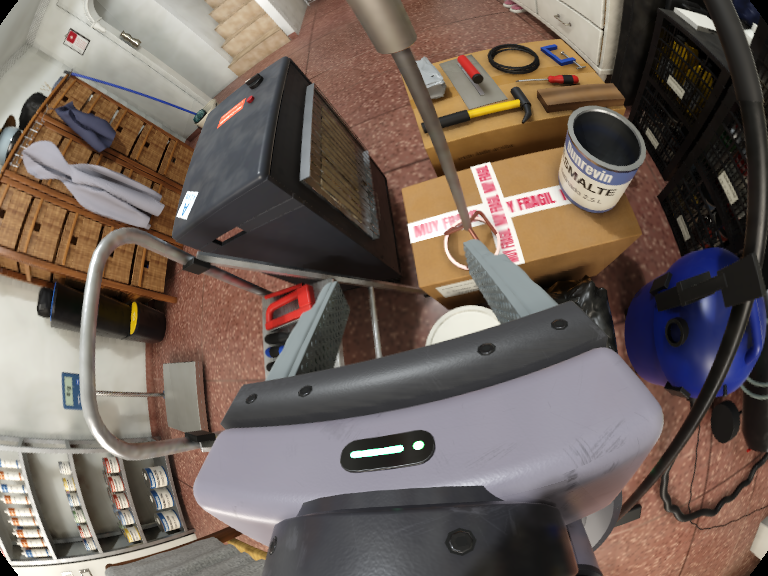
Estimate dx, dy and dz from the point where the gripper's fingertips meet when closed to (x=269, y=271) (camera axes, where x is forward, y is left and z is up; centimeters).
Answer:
(35.2, 24.6, 2.7)

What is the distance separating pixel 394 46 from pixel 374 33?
1.8cm

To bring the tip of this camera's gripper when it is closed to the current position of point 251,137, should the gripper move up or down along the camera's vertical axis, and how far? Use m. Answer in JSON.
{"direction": "up", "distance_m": 0.263}

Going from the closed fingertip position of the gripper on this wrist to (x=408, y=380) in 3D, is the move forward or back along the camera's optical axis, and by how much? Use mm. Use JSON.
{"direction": "back", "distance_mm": 120}

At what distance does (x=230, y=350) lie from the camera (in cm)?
130.2

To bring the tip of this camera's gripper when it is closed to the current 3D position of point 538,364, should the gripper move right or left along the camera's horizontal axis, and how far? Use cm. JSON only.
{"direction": "right", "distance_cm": 2.1}

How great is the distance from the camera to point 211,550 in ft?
1.38

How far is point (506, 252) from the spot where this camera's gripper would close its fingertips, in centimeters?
42.8

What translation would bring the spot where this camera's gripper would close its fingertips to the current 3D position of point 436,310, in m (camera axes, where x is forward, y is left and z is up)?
(0.749, -0.164, -0.083)

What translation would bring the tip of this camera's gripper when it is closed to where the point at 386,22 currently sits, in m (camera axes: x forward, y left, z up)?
(-0.057, 0.012, 0.171)

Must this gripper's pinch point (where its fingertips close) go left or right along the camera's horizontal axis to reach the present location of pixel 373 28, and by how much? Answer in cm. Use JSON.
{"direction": "left", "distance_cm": 2.1}

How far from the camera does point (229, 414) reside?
72 millimetres

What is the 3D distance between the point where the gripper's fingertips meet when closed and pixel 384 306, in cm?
83.0

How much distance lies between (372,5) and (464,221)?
0.37 metres

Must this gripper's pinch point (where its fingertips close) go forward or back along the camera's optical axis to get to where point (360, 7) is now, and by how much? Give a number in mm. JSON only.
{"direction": "back", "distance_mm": 68}

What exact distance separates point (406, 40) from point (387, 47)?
0.01 metres

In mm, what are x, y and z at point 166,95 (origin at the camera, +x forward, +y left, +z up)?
(1692, 2136, 1890)

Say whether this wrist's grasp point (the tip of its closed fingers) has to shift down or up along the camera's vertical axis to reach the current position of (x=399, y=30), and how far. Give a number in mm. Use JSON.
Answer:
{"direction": "up", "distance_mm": 171}

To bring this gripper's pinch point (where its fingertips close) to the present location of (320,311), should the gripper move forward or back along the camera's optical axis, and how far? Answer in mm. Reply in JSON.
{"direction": "back", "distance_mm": 35}

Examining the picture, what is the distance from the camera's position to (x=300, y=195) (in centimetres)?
46.8
